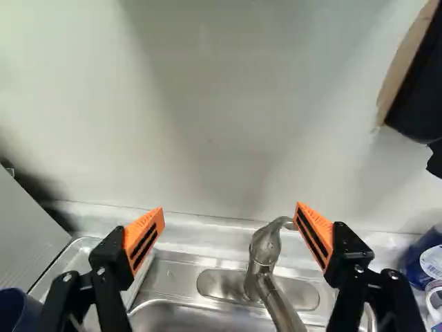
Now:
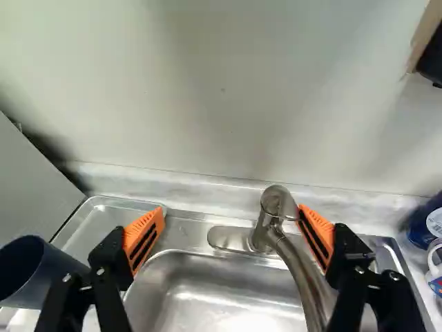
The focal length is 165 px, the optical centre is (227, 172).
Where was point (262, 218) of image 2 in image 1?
[251, 266]
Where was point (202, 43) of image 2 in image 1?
[190, 103]
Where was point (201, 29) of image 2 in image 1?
[188, 93]
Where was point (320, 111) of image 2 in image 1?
[301, 158]
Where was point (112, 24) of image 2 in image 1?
[109, 87]
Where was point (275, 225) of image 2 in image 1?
[266, 274]
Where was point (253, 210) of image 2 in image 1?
[245, 251]
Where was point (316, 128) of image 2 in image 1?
[300, 173]
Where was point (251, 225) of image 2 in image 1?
[243, 268]
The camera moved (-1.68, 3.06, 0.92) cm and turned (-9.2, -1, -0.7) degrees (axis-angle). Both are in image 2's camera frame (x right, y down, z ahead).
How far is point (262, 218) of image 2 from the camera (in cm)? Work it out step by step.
Same point in image 1: (251, 266)
Lens distortion: small
With the camera's turn undone = (251, 266) rotated by (9.2, 1, 0.7) degrees = (251, 234)
Shift in y = 234 - 218 = 16 px
Pixels from centre = 234 - 172 = 62 px
Depth = (focal length * move down - pixels from centre * move ahead) / shift = (165 * 3.06 - 62 * 0.92) / 16 = (504.9 - 57.04) / 16 = 447.86 / 16 = 28.0 cm
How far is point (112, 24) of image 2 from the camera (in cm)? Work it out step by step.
Same point in image 1: (109, 87)
Lens distortion: too large to triangulate
Depth: about 21.5 cm
